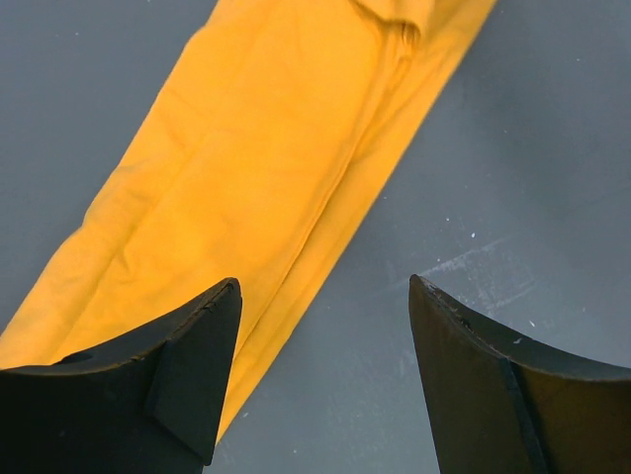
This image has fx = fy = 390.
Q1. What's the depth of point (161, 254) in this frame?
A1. 0.251 metres from the camera.

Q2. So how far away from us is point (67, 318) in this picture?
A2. Around 0.242 metres.

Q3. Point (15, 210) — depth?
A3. Approximately 0.270 metres.

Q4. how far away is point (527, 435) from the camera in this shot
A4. Approximately 0.062 metres.

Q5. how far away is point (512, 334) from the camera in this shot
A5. Estimated at 0.089 metres.

